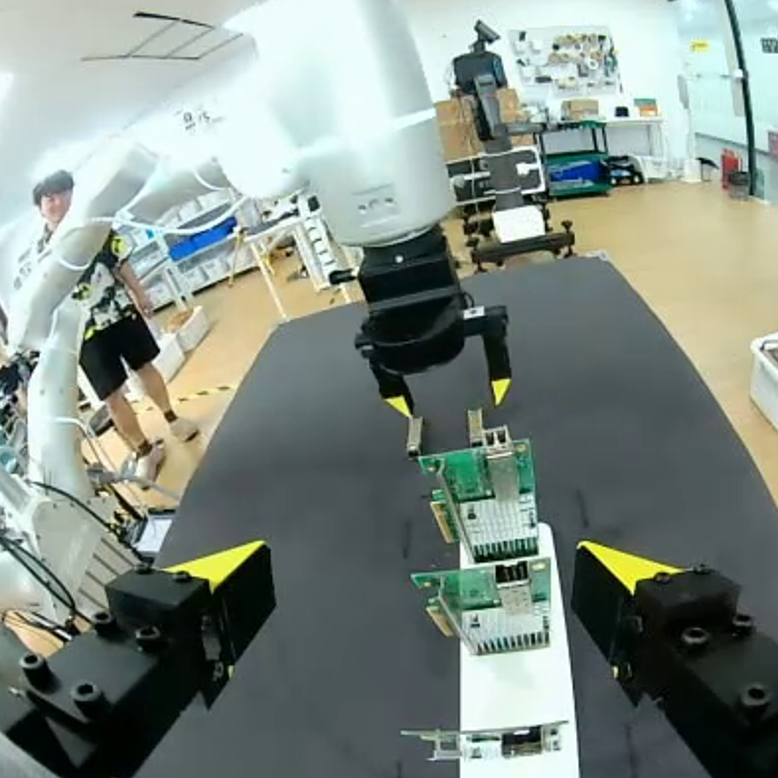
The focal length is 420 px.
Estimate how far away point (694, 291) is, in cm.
177.0
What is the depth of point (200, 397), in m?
2.292
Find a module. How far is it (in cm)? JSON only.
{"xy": [484, 496], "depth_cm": 25.4}
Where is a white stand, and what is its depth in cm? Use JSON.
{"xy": [524, 688], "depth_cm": 24.0}
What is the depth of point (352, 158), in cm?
22.1
